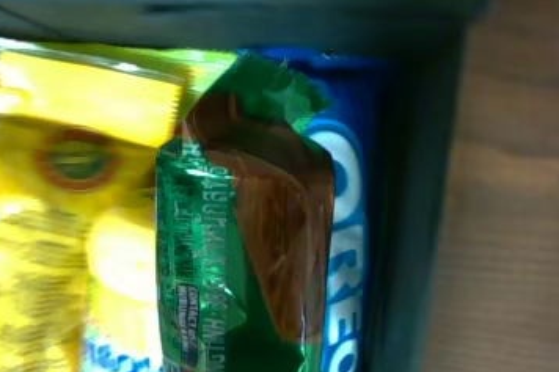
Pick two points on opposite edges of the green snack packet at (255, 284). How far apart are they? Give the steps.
Physical size ≈ 2.2 cm
Edges: (157, 284), (325, 284)
Apparent size = 325 - 157 = 168 px
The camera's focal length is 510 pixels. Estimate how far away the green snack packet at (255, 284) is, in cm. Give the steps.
Distance from the camera = focal length * physical size / apparent size = 510 * 2.2 / 168 = 6.7 cm
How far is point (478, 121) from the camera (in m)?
0.189
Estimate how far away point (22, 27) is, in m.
0.155
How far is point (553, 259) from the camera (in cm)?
19.4
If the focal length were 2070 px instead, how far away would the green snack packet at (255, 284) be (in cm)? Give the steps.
Distance from the camera = focal length * physical size / apparent size = 2070 * 2.2 / 168 = 27.1 cm
